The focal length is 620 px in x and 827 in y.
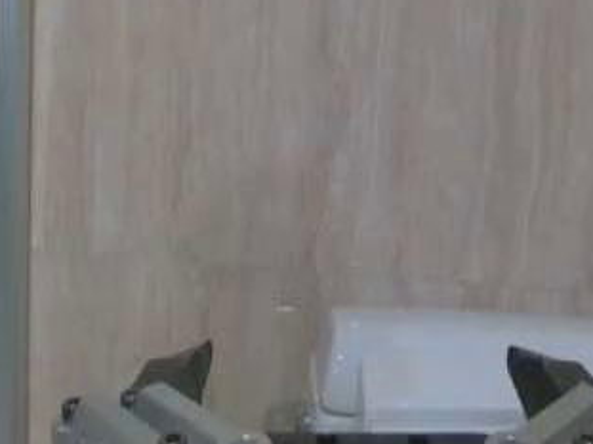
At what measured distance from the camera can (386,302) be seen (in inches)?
31.86

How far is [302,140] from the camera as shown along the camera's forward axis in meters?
0.782

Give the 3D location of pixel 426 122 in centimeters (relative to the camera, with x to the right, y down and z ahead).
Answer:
(16.9, -9.6, 78.5)

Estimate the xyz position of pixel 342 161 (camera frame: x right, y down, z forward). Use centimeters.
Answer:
(5.9, -5.9, 78.6)

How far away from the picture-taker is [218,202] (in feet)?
2.581

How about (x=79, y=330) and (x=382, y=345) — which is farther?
(x=79, y=330)

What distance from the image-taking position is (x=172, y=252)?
792mm

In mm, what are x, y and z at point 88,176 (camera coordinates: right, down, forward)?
(-258, -43, 780)

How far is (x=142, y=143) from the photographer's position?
0.777m

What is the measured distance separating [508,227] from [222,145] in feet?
1.265

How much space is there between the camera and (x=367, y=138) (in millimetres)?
784

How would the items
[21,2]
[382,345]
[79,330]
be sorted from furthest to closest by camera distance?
[79,330] > [21,2] > [382,345]

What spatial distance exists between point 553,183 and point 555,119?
0.065 m

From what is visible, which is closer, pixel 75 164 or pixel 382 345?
pixel 382 345

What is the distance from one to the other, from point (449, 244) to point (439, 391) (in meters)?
0.262

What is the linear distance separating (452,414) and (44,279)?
51.9 centimetres

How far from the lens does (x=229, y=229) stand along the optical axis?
791 millimetres

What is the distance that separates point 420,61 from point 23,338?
0.562 m

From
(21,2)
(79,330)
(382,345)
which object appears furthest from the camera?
(79,330)

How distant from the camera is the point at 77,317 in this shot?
2.617 ft

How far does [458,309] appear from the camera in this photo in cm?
81.5

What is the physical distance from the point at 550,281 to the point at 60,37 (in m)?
0.678

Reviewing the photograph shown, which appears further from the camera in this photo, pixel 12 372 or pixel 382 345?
pixel 12 372
